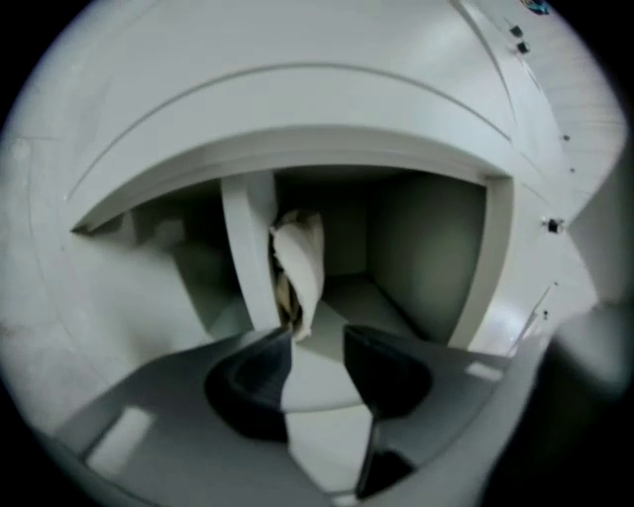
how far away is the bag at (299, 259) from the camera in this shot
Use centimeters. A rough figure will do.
14 cm
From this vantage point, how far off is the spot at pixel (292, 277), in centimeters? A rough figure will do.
13 cm
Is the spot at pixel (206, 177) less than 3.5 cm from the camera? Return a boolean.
false
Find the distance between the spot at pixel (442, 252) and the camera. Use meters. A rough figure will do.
0.18 m
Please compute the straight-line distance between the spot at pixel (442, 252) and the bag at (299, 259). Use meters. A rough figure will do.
0.20 m
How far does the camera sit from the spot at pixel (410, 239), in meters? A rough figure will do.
0.25 m
